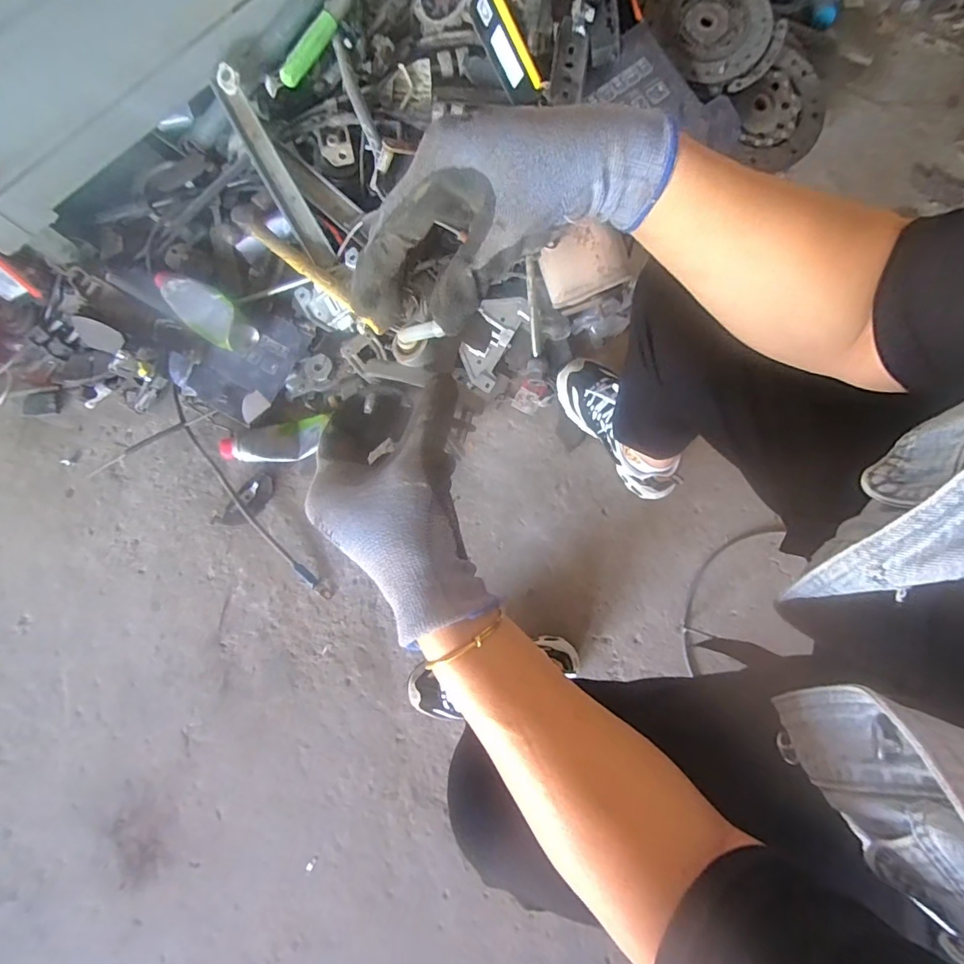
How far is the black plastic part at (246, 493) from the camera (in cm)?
83.3
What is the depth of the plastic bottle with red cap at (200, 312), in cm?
81.3
